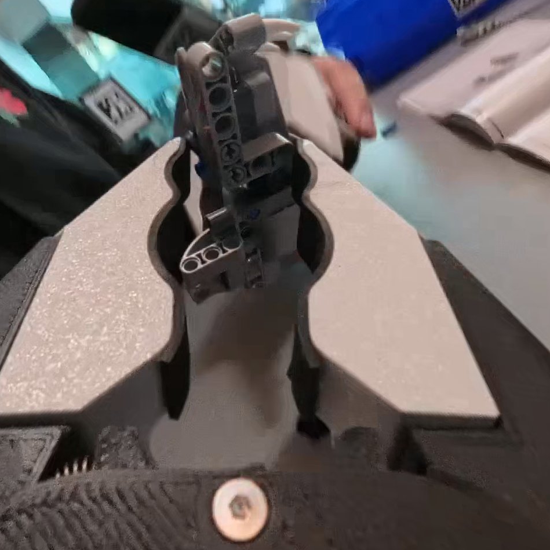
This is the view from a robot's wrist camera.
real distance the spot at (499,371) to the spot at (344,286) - 2.6 centimetres
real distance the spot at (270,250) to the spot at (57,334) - 8.3 centimetres
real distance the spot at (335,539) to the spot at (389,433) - 1.9 centimetres
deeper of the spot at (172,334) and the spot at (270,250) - the spot at (270,250)
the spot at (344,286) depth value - 8.5 centimetres
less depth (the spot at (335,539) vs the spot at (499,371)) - the spot at (335,539)
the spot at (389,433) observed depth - 7.1 centimetres
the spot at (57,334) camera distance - 7.4 centimetres
